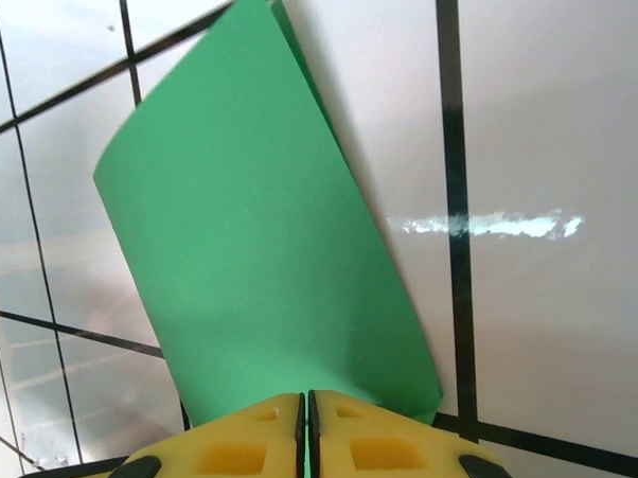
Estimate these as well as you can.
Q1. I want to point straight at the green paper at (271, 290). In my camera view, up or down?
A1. up

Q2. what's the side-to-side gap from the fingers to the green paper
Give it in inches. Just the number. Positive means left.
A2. 0.4

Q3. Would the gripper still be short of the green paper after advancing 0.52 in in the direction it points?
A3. Yes

